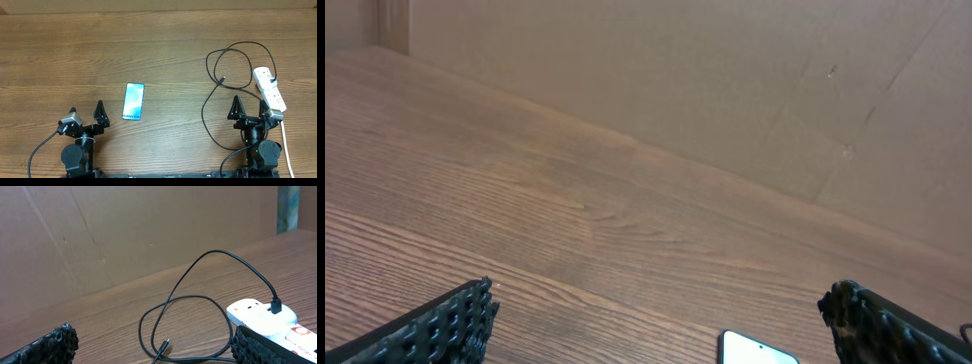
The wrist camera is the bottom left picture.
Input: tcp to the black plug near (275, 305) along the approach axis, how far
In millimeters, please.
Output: It's 123mm.
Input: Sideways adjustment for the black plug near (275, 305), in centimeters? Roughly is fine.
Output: Estimate: 17cm right.
